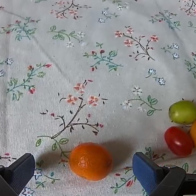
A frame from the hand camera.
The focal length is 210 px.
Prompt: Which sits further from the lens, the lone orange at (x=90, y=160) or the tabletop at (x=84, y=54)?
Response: the tabletop

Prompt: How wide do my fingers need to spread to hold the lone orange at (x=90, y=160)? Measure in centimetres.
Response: 3.3 cm

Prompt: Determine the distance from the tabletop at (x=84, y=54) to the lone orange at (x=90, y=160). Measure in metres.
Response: 0.127 m

